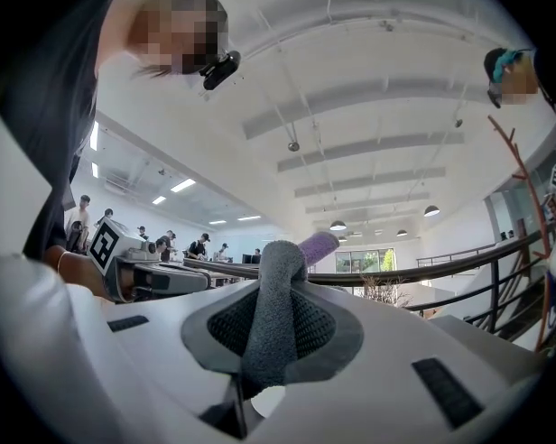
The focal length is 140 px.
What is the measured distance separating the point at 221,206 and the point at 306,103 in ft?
19.854

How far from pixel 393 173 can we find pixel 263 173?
4.200 m

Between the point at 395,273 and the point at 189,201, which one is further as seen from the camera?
the point at 189,201

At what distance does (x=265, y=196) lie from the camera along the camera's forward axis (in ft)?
11.409

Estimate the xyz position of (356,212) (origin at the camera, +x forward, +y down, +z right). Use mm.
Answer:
(5854, -418, 3689)

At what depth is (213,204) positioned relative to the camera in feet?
21.260

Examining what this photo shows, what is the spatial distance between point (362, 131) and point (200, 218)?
755.4cm

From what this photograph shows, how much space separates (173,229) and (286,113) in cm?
690.0

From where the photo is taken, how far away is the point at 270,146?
10.124 ft

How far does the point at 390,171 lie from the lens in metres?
3.469

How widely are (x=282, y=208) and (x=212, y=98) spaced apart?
338.6cm

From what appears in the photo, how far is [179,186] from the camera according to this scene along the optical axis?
320.7 centimetres

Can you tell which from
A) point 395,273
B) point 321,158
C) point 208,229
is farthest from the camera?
point 208,229

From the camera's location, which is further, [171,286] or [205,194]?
[205,194]

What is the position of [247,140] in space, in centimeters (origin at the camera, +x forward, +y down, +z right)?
(260.7, -174.9, -64.8)

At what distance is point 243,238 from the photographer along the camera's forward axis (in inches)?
255.94

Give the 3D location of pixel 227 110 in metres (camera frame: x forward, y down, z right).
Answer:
(1.988, -2.055, -0.927)

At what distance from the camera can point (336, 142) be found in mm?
2832

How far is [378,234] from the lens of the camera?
5.768 metres

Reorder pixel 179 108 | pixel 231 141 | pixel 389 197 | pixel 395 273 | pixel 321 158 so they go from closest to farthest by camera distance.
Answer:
1. pixel 395 273
2. pixel 179 108
3. pixel 231 141
4. pixel 321 158
5. pixel 389 197

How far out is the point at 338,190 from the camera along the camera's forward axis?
4.373 m

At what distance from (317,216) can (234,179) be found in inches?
188.75

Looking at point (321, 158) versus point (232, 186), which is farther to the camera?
point (321, 158)
